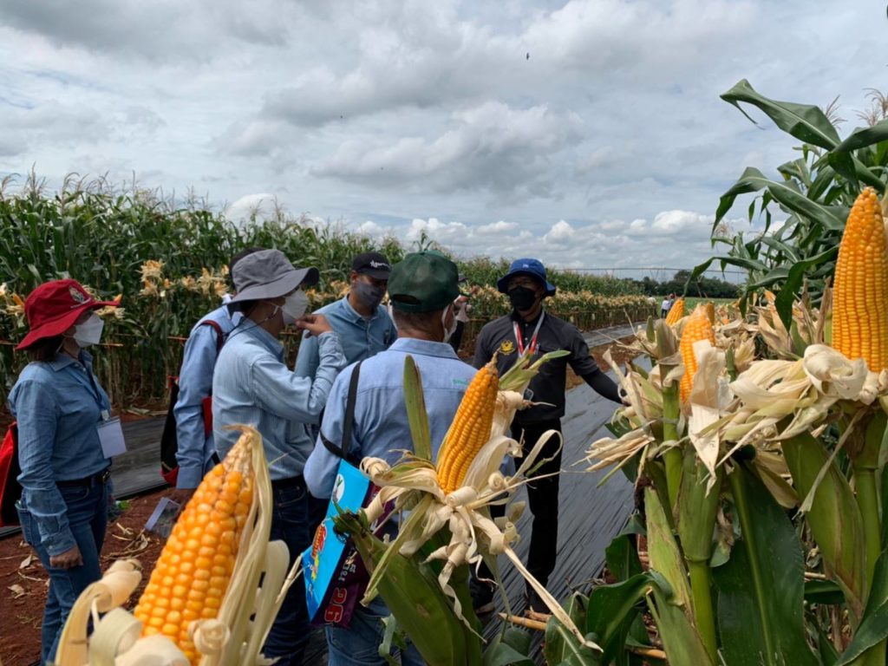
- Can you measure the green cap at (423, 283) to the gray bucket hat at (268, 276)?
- about 0.80 metres
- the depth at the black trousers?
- about 3.36 metres
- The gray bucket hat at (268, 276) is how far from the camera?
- about 2.56 metres
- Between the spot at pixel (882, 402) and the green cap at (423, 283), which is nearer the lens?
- the spot at pixel (882, 402)
